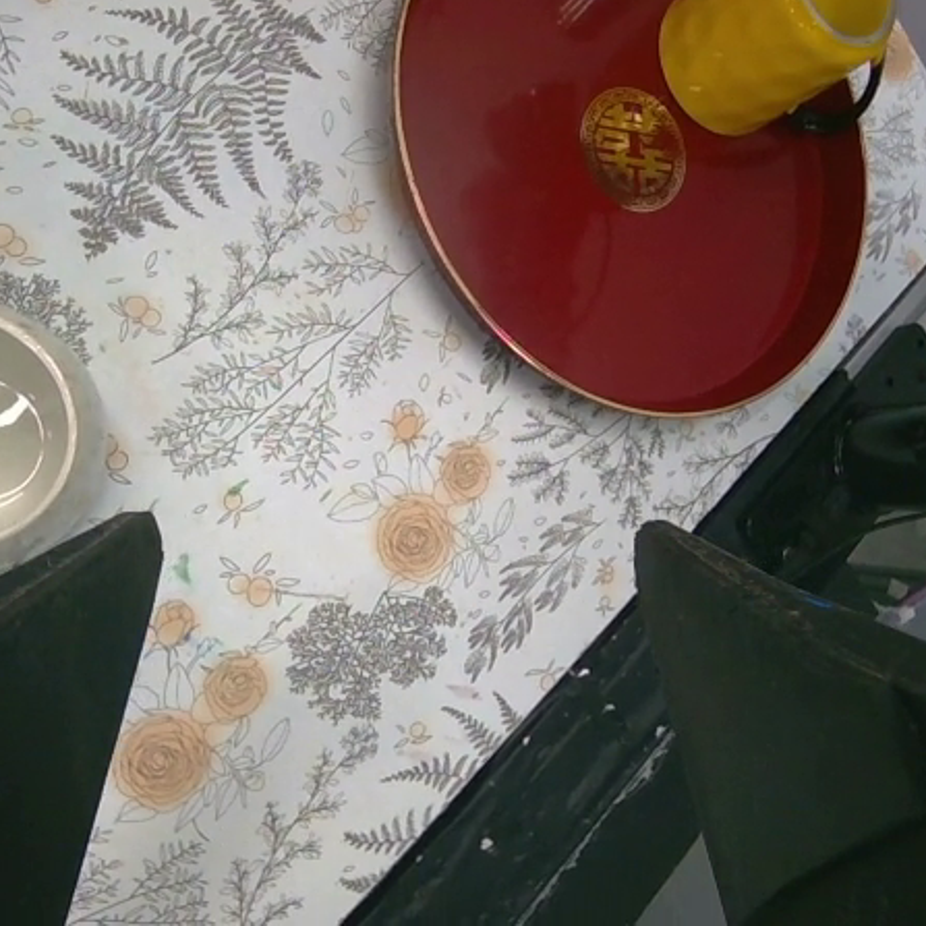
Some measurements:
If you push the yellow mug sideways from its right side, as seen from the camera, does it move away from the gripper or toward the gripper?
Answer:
Toward the gripper.
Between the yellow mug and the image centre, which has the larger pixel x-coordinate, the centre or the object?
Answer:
The object.
